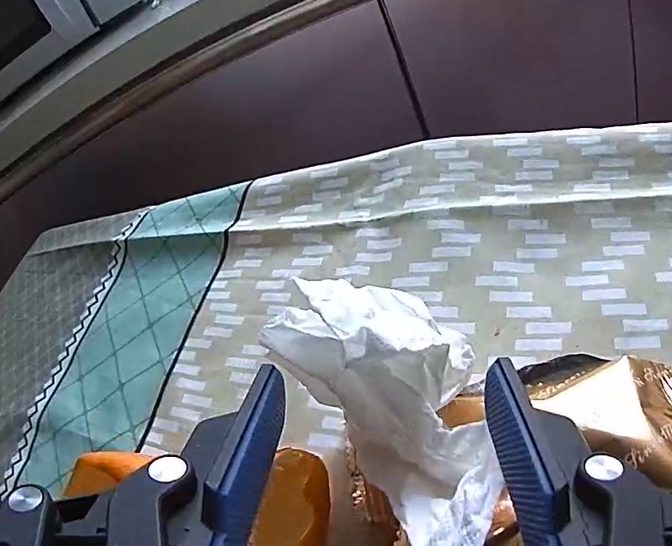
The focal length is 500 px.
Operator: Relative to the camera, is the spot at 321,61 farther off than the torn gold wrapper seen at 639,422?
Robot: yep
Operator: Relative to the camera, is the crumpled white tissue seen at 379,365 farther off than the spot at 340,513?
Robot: nope
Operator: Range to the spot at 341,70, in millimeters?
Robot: 522 millimeters
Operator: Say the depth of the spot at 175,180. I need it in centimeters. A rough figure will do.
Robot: 56 centimeters
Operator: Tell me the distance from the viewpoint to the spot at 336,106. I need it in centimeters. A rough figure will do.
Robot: 55 centimeters
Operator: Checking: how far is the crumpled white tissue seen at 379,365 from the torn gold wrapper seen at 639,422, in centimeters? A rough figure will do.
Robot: 7 centimeters
